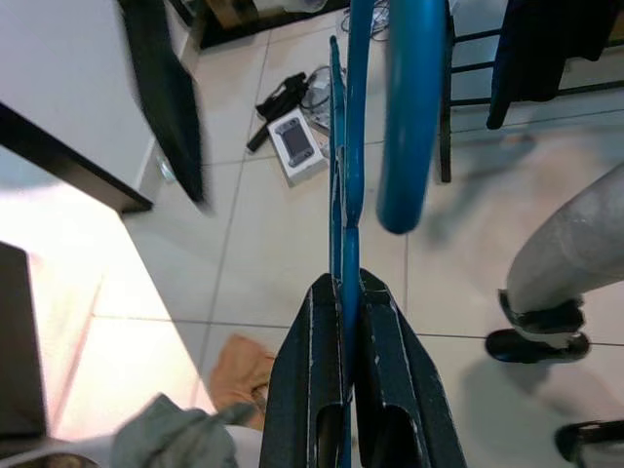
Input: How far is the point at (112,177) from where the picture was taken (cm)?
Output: 115.4cm
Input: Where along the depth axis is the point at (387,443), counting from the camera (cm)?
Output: 6.8cm
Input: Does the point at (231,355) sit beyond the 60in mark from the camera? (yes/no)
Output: No
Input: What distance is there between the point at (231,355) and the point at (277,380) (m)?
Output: 0.954m
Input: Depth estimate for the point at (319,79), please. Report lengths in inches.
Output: 48.4in
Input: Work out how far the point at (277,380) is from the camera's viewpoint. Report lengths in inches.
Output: 2.8in
